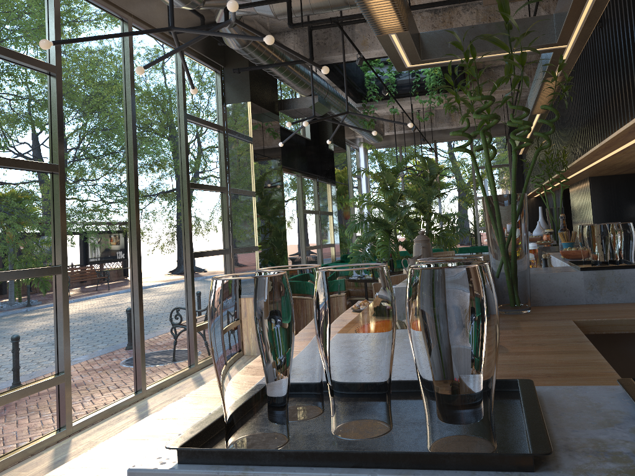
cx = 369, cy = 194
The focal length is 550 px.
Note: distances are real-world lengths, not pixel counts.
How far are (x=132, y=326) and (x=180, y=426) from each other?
4528 mm

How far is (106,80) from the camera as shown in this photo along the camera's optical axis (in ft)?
17.0

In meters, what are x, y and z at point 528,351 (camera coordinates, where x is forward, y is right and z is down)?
(1.69, 0.49, 0.48)

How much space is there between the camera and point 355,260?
35.4 ft

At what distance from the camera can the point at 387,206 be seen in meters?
11.4

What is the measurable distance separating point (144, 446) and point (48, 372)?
3841mm

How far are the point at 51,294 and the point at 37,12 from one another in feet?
7.44

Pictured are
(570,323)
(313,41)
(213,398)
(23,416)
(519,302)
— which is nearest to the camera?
(213,398)

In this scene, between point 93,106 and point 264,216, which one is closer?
point 93,106

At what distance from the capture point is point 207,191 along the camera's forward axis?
6.90m

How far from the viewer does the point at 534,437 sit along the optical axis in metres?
0.59

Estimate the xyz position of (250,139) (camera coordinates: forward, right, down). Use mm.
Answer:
(7314, -1593, -721)

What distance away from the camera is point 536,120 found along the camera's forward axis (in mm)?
4806

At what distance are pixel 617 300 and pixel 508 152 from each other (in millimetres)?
12459

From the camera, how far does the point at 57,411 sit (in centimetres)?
431

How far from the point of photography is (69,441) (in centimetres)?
421

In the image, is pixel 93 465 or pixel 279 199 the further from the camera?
pixel 279 199

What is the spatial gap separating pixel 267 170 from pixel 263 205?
1.77ft

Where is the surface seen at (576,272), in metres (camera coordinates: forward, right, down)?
(2.53, 0.95, 0.36)

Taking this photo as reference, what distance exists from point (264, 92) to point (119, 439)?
7036 mm

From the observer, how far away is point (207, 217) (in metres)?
6.85

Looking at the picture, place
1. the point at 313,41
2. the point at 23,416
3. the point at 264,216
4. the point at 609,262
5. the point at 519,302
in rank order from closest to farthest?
1. the point at 519,302
2. the point at 609,262
3. the point at 23,416
4. the point at 264,216
5. the point at 313,41

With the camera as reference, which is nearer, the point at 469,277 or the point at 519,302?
the point at 469,277
